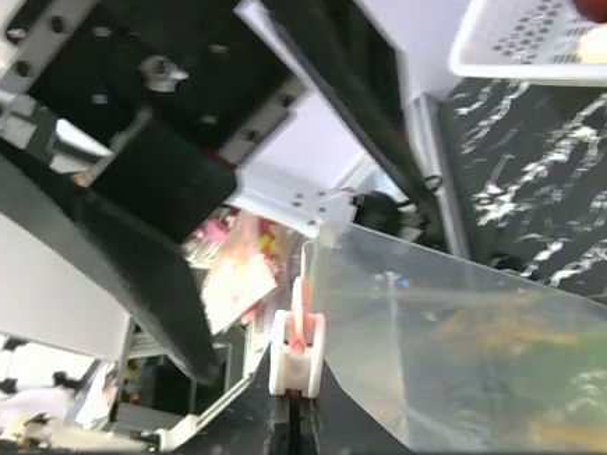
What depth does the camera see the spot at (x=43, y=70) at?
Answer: 7.7in
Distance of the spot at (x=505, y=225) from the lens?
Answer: 24.6in
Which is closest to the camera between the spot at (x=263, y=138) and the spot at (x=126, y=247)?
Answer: The spot at (x=126, y=247)
